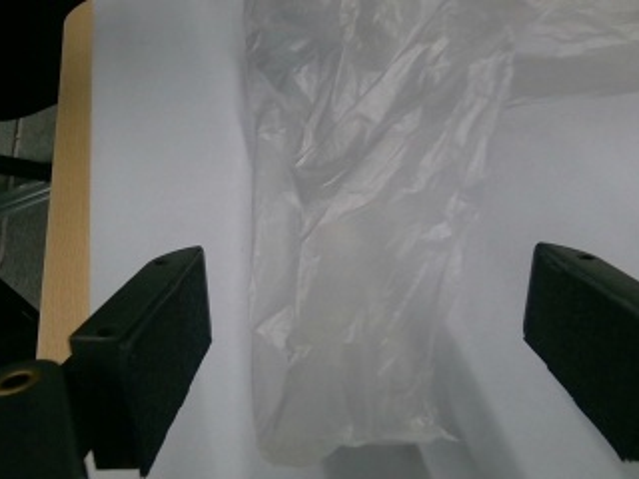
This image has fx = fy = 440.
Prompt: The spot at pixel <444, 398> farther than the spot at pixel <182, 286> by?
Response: 41 mm.

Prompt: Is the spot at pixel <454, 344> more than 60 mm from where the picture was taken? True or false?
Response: True.

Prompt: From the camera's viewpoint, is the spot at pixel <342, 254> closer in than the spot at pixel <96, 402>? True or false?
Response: False.

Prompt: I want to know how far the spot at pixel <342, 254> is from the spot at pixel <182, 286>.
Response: 80 mm.

